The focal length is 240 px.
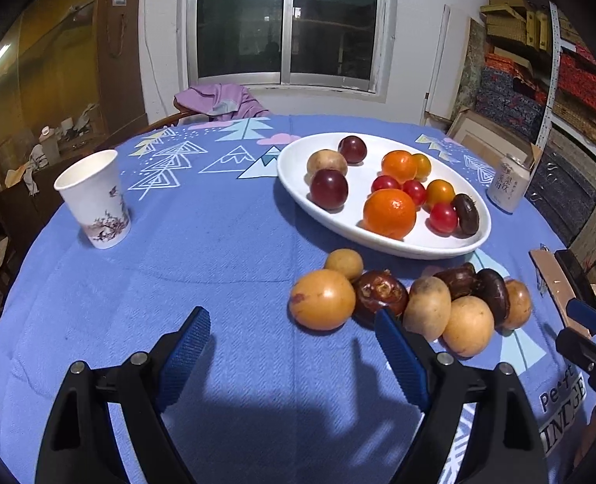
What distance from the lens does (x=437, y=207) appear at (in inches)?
8.28

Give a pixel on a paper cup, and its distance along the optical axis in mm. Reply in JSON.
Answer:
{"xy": [95, 200], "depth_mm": 151}

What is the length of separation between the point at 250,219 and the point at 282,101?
1.194 m

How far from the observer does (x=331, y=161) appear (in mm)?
235

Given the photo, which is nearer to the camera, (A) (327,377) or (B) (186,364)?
(B) (186,364)

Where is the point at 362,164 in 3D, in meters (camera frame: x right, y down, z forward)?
(0.091, -0.110, 0.317)

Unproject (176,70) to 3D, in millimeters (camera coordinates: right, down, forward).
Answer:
(-633, -920, 903)

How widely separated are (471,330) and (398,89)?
147.4 centimetres

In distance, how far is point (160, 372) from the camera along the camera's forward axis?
0.206 ft

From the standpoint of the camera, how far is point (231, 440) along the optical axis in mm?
92

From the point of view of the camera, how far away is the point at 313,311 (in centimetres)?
13.3

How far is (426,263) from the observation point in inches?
7.67

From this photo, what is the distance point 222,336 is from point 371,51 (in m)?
1.588

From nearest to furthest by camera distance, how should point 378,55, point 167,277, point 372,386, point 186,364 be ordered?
point 186,364
point 372,386
point 167,277
point 378,55

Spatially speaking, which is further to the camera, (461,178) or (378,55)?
(378,55)

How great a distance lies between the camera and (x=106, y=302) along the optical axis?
143 mm

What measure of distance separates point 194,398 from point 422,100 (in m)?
1.665

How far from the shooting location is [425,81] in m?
1.062
